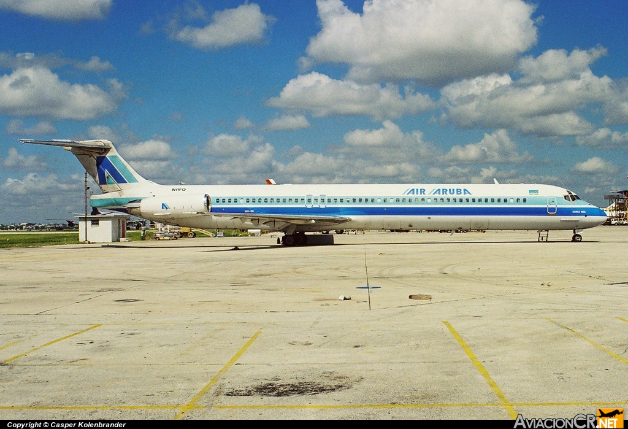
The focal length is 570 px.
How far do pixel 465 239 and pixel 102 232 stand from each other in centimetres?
3451

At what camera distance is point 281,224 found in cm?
3669

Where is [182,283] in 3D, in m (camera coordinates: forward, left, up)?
(17.28, 4.02, -2.12)

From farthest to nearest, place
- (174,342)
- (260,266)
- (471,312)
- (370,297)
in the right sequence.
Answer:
(260,266), (370,297), (471,312), (174,342)

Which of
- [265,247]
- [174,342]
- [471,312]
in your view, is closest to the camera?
[174,342]

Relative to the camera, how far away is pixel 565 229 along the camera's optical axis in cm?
3797

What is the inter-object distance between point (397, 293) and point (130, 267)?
13.1m

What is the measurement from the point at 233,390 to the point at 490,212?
1292 inches

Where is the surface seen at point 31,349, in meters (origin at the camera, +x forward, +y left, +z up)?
(8.57, 4.28, -2.04)

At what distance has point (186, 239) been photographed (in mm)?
62031

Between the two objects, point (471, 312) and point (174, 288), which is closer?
point (471, 312)

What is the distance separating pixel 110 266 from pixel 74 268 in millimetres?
1450

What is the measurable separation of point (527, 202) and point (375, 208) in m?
9.80

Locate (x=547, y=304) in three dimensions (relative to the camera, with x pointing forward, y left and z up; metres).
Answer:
(12.20, -5.03, -1.94)

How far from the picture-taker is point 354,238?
53.1 meters

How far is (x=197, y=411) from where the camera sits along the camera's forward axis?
18.4ft

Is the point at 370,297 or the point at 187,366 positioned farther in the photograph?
the point at 370,297

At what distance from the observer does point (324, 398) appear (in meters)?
6.02

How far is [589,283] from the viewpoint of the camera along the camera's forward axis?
625 inches

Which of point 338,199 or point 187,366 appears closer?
point 187,366

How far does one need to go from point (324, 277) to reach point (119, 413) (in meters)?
13.1

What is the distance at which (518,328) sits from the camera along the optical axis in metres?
9.67

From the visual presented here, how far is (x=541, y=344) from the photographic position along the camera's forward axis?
838 centimetres
